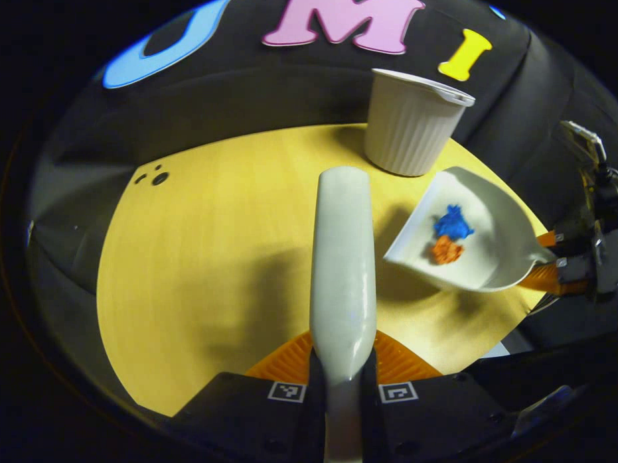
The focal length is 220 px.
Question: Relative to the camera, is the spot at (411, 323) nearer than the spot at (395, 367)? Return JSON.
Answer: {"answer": false}

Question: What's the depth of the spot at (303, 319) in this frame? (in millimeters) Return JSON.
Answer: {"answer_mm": 236}

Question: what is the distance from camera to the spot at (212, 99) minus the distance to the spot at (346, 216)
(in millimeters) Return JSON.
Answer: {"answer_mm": 264}

